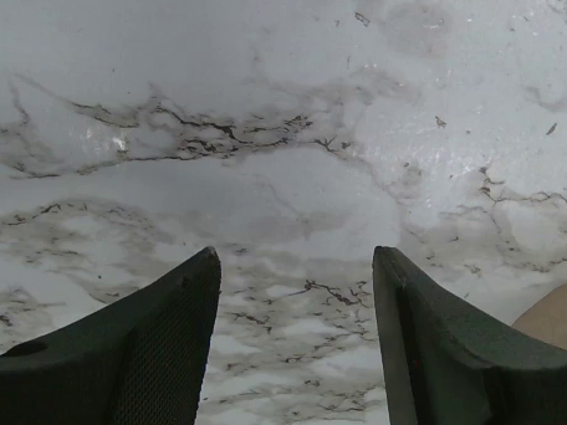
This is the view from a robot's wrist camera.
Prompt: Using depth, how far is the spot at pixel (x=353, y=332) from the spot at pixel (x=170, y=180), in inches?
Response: About 4.5 inches

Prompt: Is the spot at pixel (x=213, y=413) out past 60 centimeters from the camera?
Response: No

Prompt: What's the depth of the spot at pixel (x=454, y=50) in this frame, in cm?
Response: About 18.1 centimeters

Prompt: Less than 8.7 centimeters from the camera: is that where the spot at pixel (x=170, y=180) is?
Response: No

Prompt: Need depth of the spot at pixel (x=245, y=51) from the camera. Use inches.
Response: About 6.7 inches

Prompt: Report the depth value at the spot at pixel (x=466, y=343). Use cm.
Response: About 7.4 centimeters

